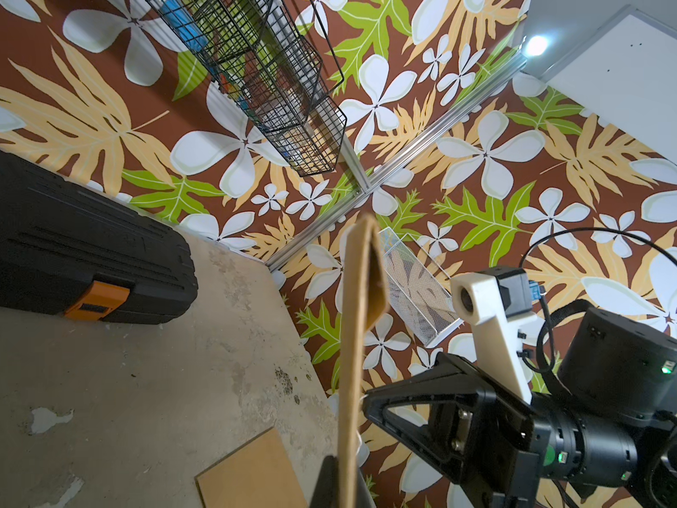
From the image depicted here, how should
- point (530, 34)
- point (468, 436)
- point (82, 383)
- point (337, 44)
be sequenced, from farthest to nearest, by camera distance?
1. point (530, 34)
2. point (337, 44)
3. point (82, 383)
4. point (468, 436)

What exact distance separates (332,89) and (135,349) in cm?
49.2

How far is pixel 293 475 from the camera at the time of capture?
44.6 cm

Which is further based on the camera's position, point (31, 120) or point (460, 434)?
point (31, 120)

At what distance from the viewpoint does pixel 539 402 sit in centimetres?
20.9

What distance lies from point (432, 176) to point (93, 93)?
732mm

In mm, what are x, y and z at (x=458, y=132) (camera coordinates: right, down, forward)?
(350, -331, 814)

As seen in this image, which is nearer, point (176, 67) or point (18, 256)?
point (18, 256)

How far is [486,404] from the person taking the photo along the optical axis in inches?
7.94

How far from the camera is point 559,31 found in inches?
29.83

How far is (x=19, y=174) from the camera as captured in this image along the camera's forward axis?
0.285 metres

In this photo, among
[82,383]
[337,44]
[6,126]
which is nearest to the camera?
[82,383]

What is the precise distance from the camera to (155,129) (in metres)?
0.466

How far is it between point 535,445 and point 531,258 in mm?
588

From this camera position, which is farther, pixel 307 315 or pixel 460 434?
pixel 307 315

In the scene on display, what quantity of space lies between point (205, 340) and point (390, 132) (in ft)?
2.059

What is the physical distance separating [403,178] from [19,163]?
0.764 m

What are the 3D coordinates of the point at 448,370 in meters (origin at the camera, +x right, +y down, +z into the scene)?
(0.089, 0.088, 0.230)

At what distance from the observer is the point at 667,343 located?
0.196 meters

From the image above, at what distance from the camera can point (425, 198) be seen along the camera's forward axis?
79.6 cm

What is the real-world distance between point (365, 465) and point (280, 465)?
0.335 m

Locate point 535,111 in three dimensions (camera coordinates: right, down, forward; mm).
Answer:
(528, -357, 744)

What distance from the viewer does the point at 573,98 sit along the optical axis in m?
0.722
